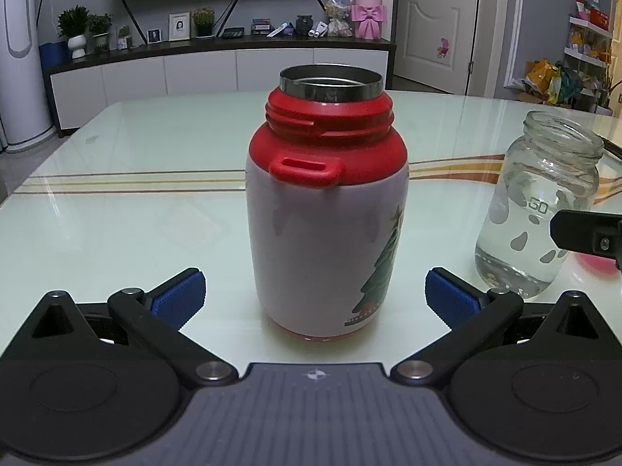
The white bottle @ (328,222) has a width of 7 cm.
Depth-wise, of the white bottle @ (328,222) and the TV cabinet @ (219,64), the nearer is the white bottle.
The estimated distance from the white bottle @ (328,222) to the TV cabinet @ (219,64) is 154 cm.
